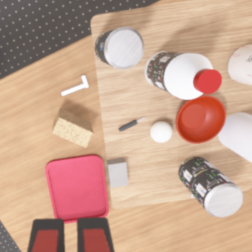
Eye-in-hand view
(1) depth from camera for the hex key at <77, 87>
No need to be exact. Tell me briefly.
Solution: Its depth is about 48 cm.
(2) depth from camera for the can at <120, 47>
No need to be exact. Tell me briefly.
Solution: Its depth is about 36 cm.
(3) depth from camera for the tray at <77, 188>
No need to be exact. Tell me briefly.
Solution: Its depth is about 55 cm.
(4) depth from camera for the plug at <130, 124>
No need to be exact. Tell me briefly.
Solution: Its depth is about 52 cm.
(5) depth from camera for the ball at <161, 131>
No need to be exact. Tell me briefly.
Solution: Its depth is about 51 cm.
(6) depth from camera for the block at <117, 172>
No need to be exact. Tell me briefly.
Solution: Its depth is about 53 cm.
